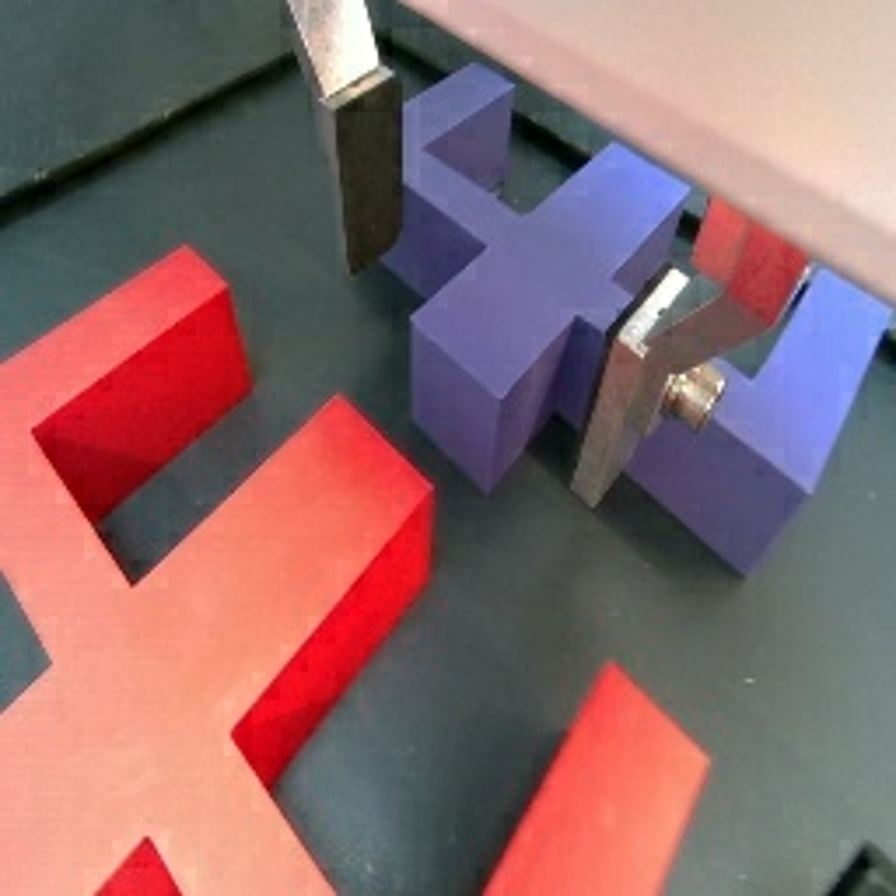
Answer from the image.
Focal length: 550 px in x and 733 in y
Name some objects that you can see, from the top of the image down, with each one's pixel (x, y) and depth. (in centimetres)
1. red block: [757, 267]; 9.0 cm
2. red block: [141, 761]; 8.8 cm
3. red block: [614, 806]; 8.8 cm

